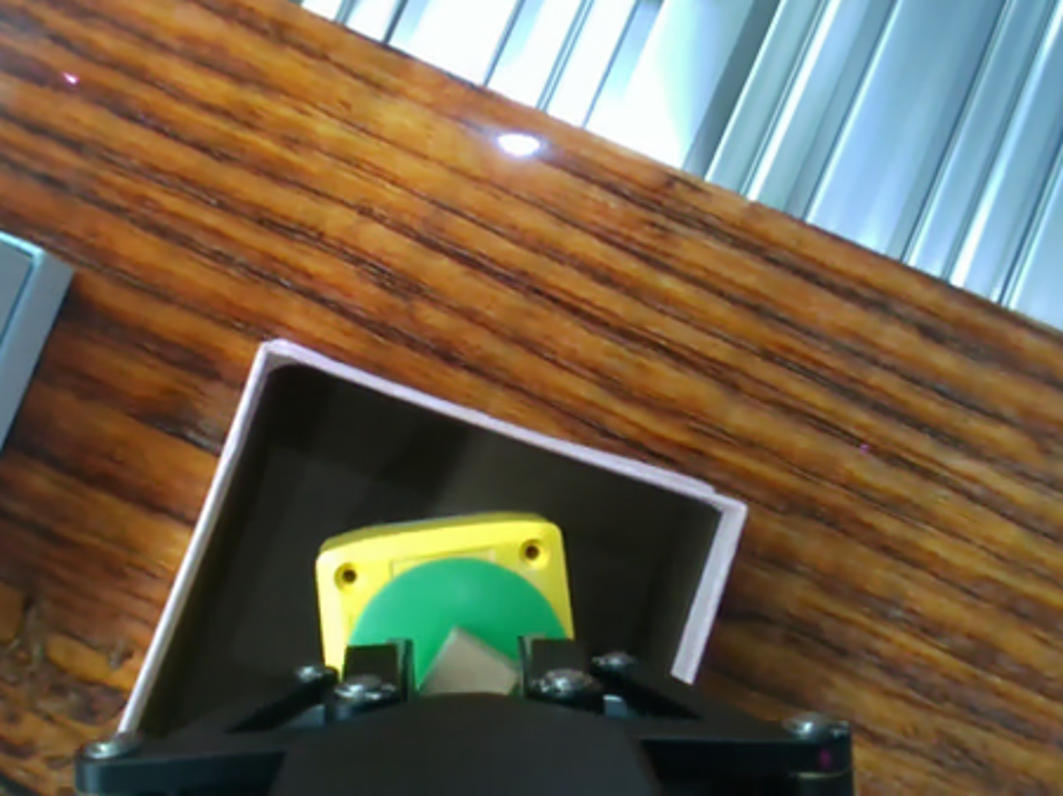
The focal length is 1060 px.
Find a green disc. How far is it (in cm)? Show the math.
Position in the image: (453, 594)
Opposite edges: (349, 641), (540, 595)
Apparent size = √((540 − 349)² + (641 − 595)²) = 196 px
Physical size ≈ 4.9 cm
Distance from the camera = focal length × physical size ÷ apparent size = 1060 × 4.9 ÷ 196 = 26.5 cm
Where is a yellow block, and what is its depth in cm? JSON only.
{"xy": [368, 556], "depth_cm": 28.9}
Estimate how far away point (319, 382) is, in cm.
35.9
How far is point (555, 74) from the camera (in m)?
0.383
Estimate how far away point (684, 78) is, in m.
0.386
